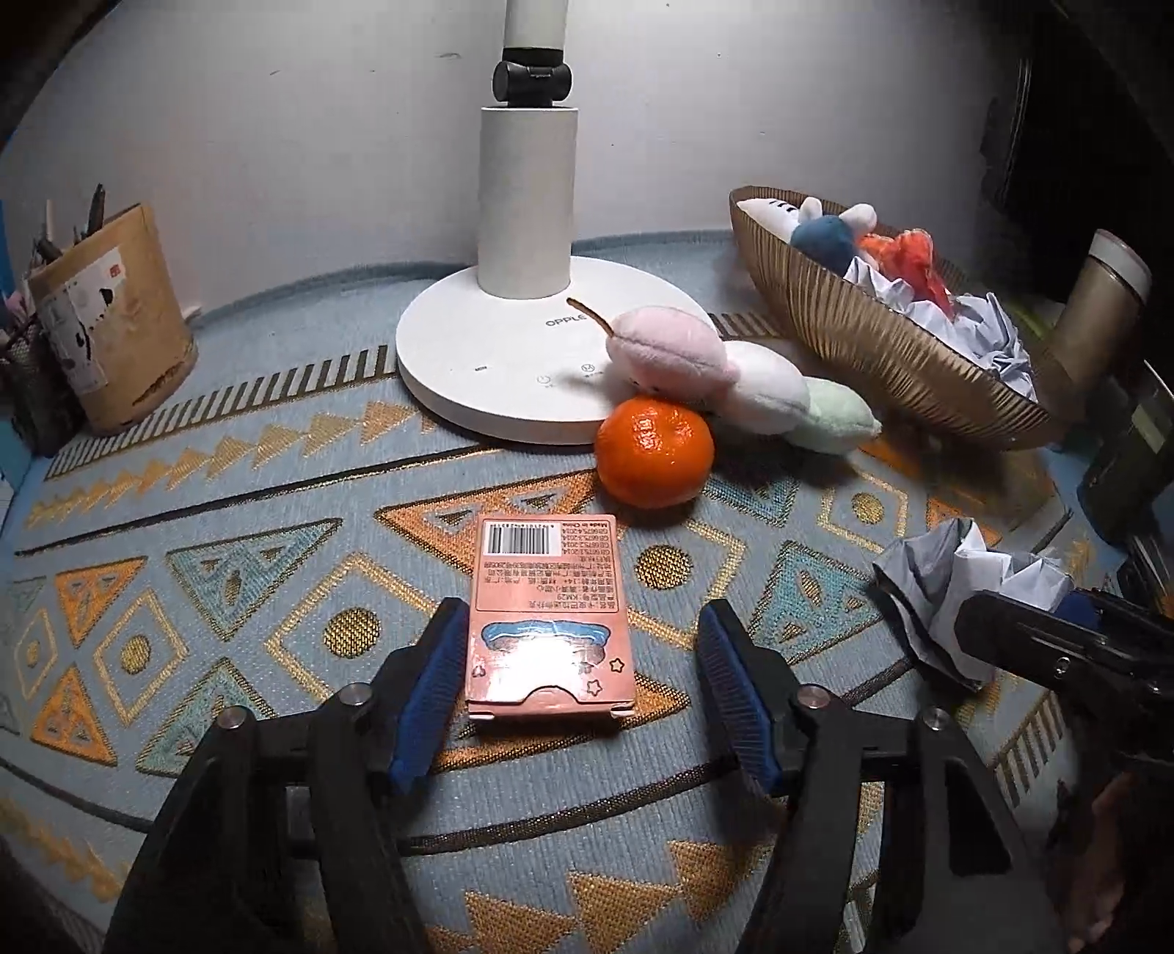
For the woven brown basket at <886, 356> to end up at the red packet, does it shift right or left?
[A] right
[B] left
B

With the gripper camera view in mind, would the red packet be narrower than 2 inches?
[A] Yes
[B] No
A

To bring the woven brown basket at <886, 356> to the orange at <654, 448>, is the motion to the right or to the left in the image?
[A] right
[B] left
B

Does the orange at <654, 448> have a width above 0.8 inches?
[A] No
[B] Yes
B

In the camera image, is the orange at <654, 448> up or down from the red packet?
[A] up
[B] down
A

